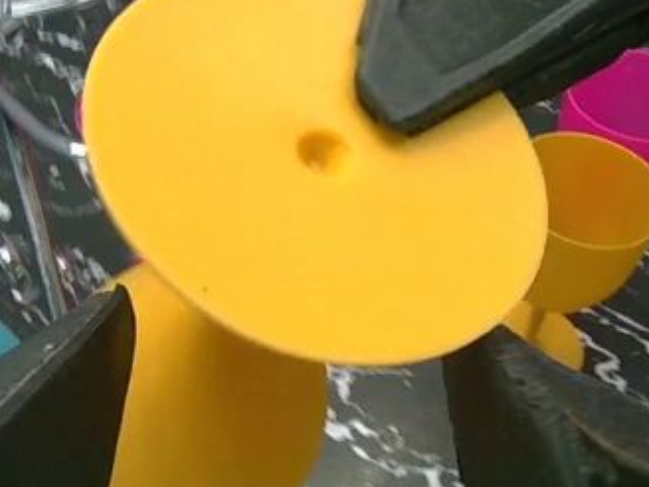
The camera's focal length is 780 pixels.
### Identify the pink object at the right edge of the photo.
It looks like a plastic cup, only partly in view.

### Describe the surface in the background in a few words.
Black with white marble-like veining

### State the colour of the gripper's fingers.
The gripper's fingers are black.

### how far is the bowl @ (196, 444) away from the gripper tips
1.6 inches.

